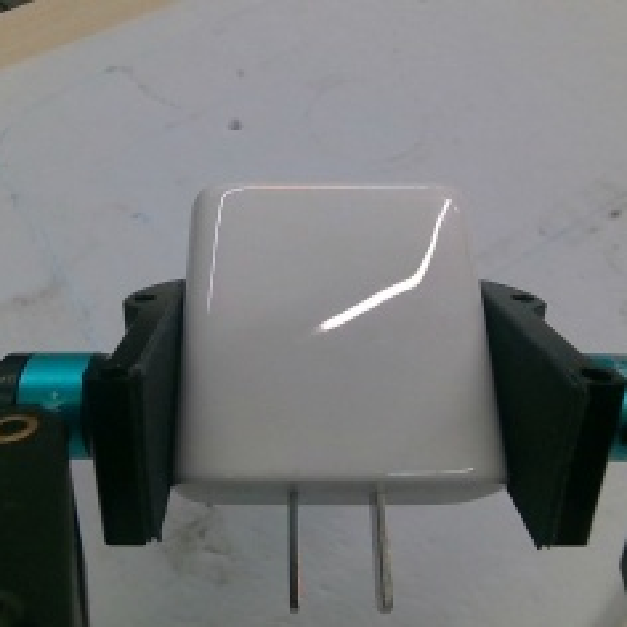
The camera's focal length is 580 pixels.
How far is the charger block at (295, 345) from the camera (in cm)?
8.1
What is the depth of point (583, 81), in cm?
24.7
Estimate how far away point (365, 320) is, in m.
0.080
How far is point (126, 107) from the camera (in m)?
0.248
